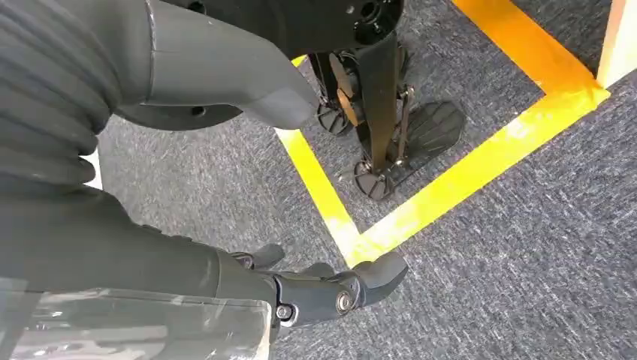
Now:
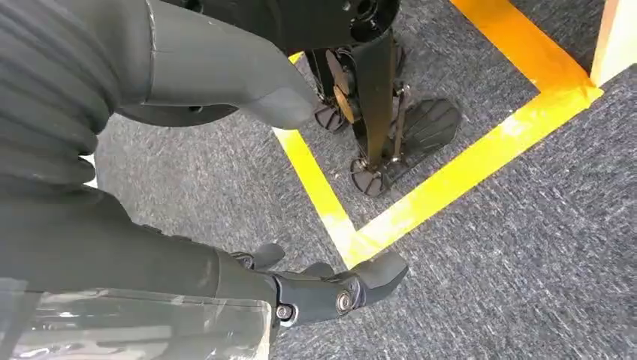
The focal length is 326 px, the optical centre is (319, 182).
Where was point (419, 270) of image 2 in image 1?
[423, 273]
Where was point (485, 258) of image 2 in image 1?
[490, 262]
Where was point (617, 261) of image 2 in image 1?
[626, 265]
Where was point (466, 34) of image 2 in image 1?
[470, 36]
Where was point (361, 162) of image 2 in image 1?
[365, 165]
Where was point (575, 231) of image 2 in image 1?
[583, 234]
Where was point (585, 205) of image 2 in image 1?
[592, 208]
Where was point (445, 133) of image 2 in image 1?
[449, 136]
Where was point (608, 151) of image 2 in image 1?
[615, 154]
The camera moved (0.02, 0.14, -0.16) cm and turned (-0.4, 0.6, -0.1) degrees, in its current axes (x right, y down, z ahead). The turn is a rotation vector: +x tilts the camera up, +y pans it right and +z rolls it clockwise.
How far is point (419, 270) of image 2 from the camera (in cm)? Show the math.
Match in image 1: (423, 273)
Lens distortion: small
With the camera's turn undone = (423, 273) rotated by (0.4, -0.6, 0.1) degrees = (419, 270)
Parallax in x = 419 − 419 = 0 px, too small to triangulate
Depth by eye ≈ 60.7 cm
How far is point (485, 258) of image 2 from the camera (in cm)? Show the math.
Match in image 1: (490, 262)
Lens distortion: small
With the camera's turn undone = (490, 262) rotated by (0.4, -0.6, 0.1) degrees = (485, 259)
Parallax in y = 259 − 258 = 1 px, too small to triangulate
Depth by eye ≈ 54.9 cm
